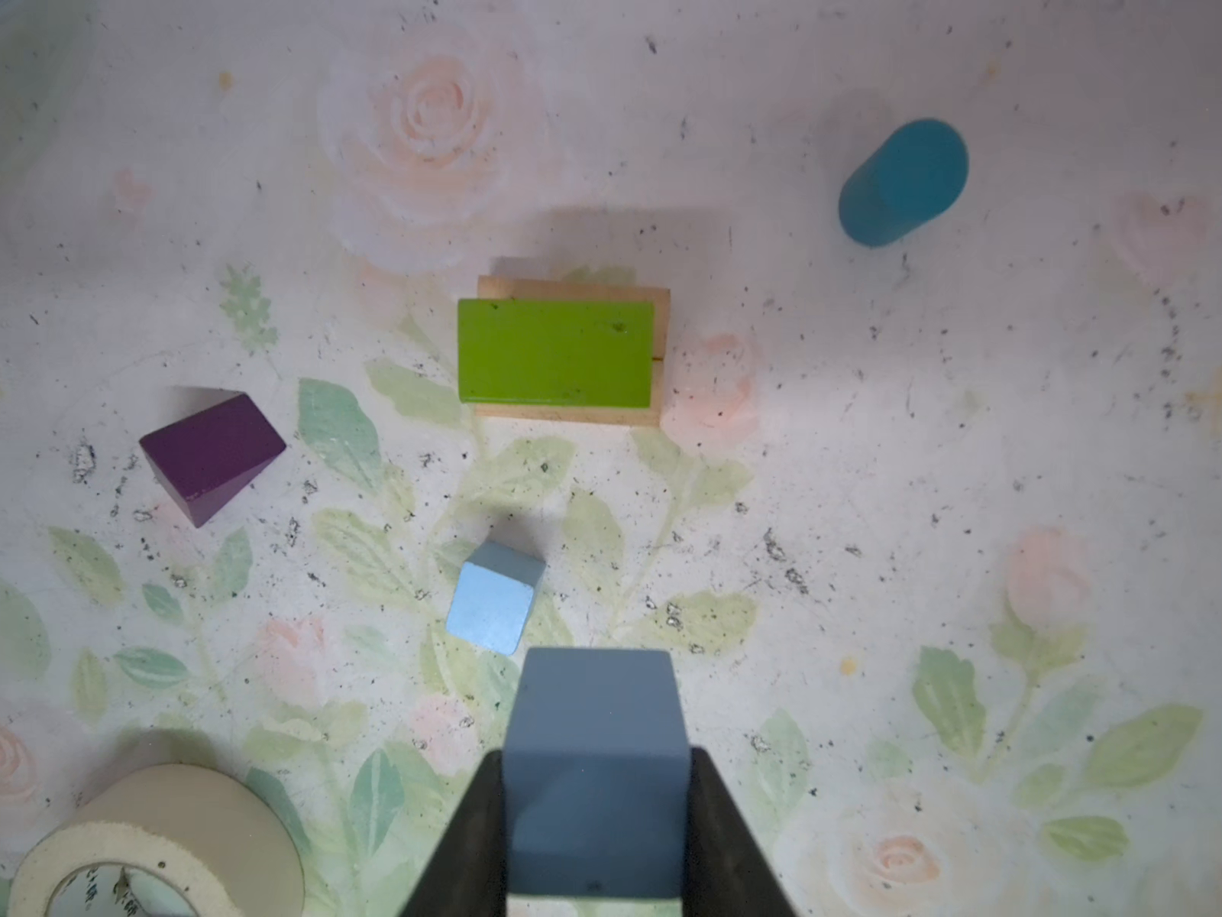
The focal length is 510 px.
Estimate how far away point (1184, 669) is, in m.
0.218
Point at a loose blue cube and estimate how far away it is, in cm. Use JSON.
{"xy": [495, 595], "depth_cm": 20.1}
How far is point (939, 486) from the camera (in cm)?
21.4
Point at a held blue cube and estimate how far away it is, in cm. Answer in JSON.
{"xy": [590, 698], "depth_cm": 9.4}
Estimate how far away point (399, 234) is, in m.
0.212
